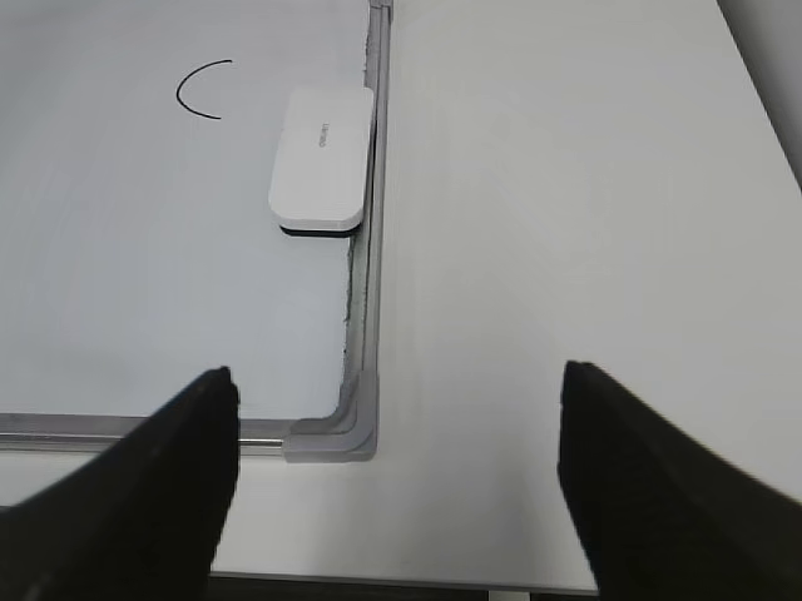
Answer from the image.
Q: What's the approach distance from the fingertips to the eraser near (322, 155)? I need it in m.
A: Still 0.30 m.
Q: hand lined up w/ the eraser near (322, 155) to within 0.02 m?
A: no
